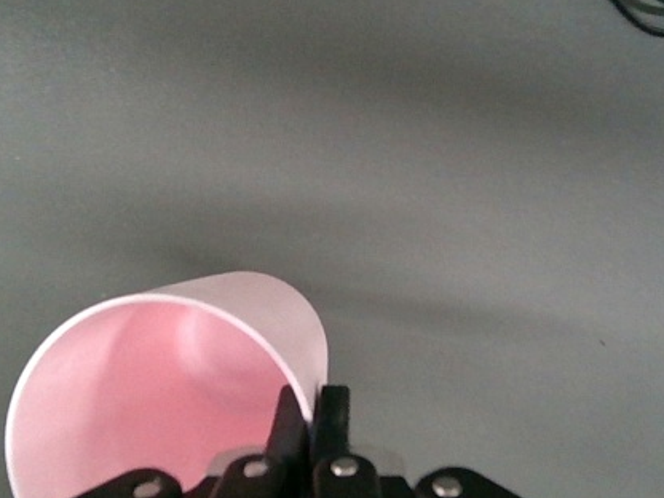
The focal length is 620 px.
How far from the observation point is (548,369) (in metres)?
0.32

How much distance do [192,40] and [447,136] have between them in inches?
5.45

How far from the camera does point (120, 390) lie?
0.20 meters

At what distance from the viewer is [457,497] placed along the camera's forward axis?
0.11 m

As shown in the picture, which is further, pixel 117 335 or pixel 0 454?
pixel 0 454

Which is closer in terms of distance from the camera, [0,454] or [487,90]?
[487,90]

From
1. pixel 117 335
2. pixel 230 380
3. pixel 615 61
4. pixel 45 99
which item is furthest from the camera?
pixel 45 99

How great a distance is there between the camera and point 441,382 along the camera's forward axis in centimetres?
33.0

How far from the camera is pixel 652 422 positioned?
0.33 metres

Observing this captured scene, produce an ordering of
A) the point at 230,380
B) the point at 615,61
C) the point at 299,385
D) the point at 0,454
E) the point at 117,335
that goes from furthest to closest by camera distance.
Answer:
the point at 0,454
the point at 615,61
the point at 230,380
the point at 117,335
the point at 299,385

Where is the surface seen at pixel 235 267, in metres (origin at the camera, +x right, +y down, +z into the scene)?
(-0.051, 0.009, 0.328)

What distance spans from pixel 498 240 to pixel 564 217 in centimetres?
3.5

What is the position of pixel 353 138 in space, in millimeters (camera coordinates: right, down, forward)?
(11, -57, 311)

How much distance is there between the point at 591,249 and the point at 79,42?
0.931ft

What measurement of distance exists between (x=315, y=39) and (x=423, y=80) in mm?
58

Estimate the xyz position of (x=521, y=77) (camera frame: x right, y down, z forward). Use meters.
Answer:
(0.094, -0.085, 0.300)

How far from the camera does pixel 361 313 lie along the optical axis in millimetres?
326

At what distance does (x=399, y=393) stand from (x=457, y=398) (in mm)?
30

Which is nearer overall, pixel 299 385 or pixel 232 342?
pixel 299 385

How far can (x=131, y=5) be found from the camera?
0.31 m

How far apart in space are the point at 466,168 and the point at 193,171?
14.0 cm

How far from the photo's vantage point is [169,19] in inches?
12.14

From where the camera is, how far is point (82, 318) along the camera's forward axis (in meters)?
0.16
